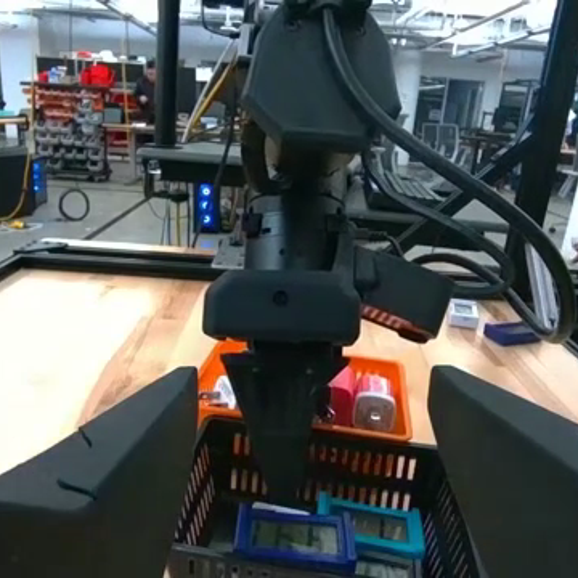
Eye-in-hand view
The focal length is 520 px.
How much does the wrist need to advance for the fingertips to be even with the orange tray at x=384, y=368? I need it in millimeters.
about 269 mm
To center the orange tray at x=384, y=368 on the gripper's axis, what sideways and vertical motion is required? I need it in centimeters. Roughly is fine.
8 cm right / 14 cm down
